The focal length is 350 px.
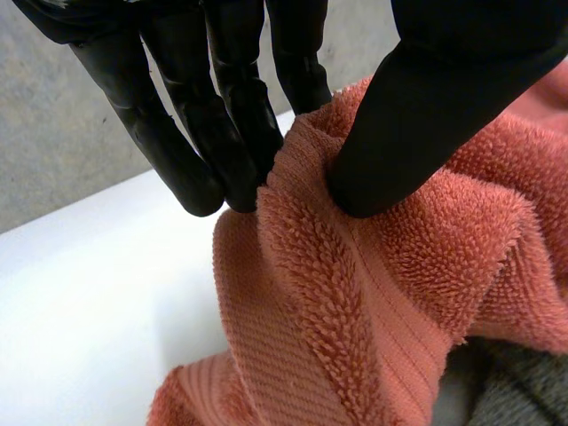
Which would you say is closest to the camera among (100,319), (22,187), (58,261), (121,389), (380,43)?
(121,389)

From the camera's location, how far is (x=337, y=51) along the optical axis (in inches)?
26.68

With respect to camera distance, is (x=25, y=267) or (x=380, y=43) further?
(x=380, y=43)

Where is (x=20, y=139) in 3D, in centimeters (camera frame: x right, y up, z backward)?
(-38.4, 11.1, -50.2)

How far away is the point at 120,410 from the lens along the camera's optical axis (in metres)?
0.28

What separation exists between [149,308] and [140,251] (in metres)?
0.09

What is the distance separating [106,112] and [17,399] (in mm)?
405

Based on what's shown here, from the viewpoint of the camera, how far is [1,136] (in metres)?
0.49

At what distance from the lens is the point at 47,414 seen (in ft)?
0.92

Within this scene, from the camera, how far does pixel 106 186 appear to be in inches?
22.74

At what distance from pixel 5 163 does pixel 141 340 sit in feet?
1.25

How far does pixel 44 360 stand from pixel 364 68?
2.325 feet

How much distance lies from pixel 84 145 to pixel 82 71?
0.11 metres

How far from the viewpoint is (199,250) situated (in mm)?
403

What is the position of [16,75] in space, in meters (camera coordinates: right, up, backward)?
(-0.367, 0.192, -0.473)

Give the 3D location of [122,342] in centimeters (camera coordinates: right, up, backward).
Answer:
(-15.2, -11.8, -32.3)

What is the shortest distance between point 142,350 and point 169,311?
0.04 metres

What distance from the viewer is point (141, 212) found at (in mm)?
486

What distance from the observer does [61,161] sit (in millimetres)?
536

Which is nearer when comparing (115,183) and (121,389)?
(121,389)

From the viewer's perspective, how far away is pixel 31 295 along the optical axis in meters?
0.39

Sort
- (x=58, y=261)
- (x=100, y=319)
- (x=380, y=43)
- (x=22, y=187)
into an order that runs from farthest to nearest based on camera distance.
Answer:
(x=380, y=43) > (x=22, y=187) > (x=58, y=261) > (x=100, y=319)
